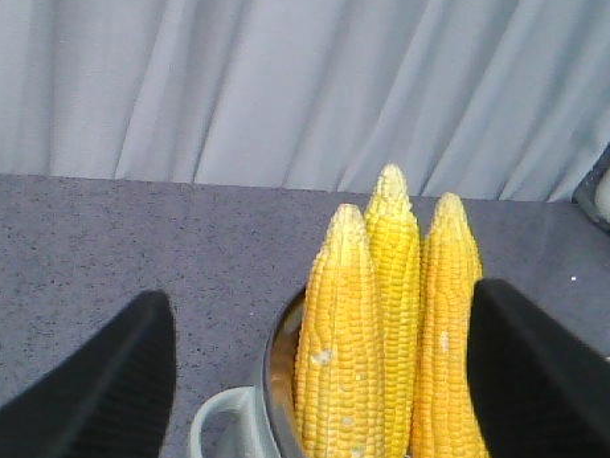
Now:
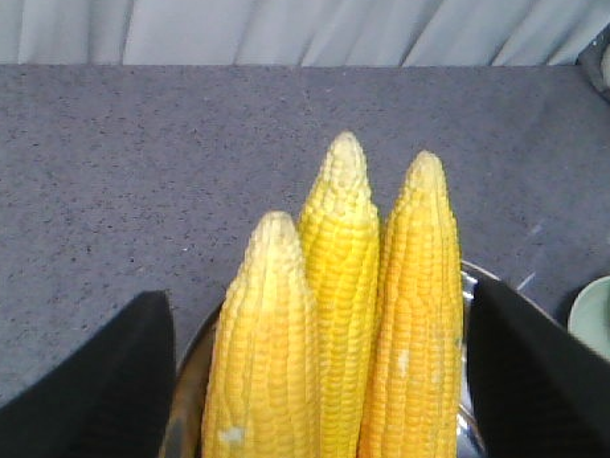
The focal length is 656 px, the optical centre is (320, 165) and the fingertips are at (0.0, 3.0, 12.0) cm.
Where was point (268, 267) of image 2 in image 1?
[344, 237]
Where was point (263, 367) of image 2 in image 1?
[344, 304]
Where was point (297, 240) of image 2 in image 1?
[362, 223]
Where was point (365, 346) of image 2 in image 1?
[414, 326]
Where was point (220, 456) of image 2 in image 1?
[313, 375]
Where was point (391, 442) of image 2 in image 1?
[438, 407]
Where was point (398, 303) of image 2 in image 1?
[437, 297]
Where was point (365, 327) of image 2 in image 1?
[413, 306]
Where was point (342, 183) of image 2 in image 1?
[390, 194]
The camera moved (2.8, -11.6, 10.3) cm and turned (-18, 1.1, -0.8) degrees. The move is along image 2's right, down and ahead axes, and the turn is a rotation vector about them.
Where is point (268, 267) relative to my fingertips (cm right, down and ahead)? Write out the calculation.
In image 1: (344, 237)
Lens distortion: small
With the camera's turn undone = (344, 237) rotated by (18, -1.1, 0.8) degrees = (332, 29)
Shift in y = 29 − 267 = -238 px
Pixels from centre = 29 − 165 = -136 px
Depth = (focal length × move down − pixels from centre × move ahead) / shift = (656 × (-11.6) − (-136) × 10.3) / (-238) = (-7609.6 − (-1400.8)) / (-238) = -6208.8 / (-238) = 26.1 cm
Right of the camera = (x − centre x) × depth / focal length = (268 − 320) × 26.1 / 656 = -2.1 cm
Down from the camera = (y − centre y) × depth / focal length = (267 − 165) × 26.1 / 656 = 4.1 cm
From the fingertips = (right, down, depth) − fingertips = (-2.1, 4.1, 26.1) − (0.0, 3.0, 12.0) = (-2.1, 1.1, 14.1) cm
Between the fingers? no
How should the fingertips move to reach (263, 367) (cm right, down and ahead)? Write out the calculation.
In image 1: (344, 304)
Lens distortion: small
With the camera's turn undone = (344, 304) rotated by (18, -1.1, 0.8) degrees = (331, 96)
Shift in y = 96 − 367 = -271 px
Pixels from centre = 96 − 165 = -69 px
Depth = (focal length × move down − pixels from centre × move ahead) / shift = (656 × (-11.6) − (-69) × 10.3) / (-271) = (-7609.6 − (-710.7)) / (-271) = -6898.9 / (-271) = 25.5 cm
Right of the camera = (x − centre x) × depth / focal length = (263 − 320) × 25.5 / 656 = -2.2 cm
Down from the camera = (y − centre y) × depth / focal length = (367 − 165) × 25.5 / 656 = 7.9 cm
From the fingertips = (right, down, depth) − fingertips = (-2.2, 7.9, 25.5) − (0.0, 3.0, 12.0) = (-2.2, 4.9, 13.5) cm
Between the fingers? no
